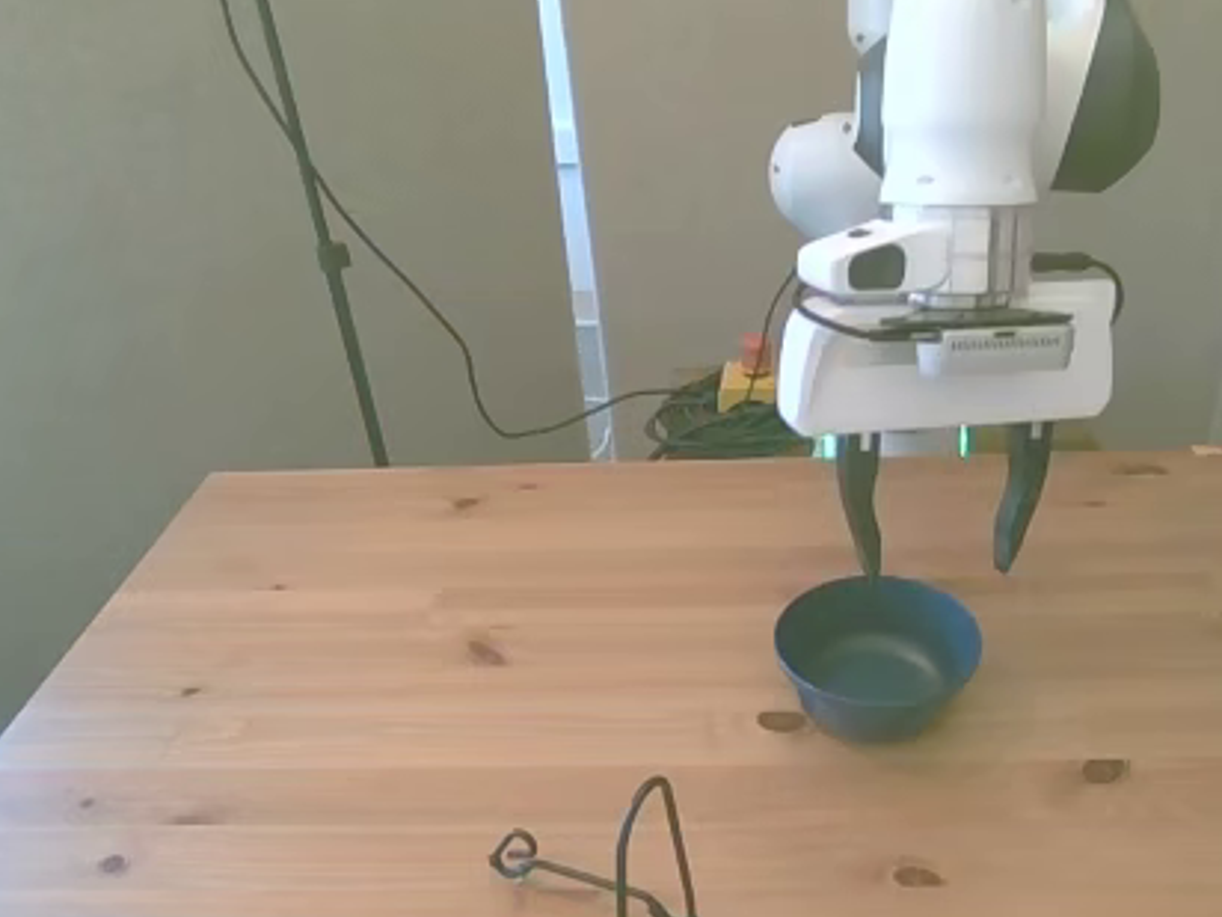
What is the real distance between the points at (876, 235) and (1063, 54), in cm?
16.4
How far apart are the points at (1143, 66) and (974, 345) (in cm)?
18.6
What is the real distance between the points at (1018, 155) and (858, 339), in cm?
12.6
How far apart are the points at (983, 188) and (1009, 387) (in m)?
0.119
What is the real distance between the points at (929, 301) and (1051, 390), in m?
0.095
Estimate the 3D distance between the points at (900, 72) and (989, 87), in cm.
4.8
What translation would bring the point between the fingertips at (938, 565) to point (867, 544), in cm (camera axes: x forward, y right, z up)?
-2.6, -4.7, 1.3
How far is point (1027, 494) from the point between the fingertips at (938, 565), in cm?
6.9
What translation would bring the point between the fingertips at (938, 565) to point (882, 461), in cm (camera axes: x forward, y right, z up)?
-4.2, -4.0, 6.1
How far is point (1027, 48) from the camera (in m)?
0.592
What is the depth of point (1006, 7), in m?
0.581
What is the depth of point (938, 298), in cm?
64.1
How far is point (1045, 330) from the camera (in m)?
0.669
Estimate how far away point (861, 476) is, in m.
0.676
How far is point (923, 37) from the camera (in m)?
0.591
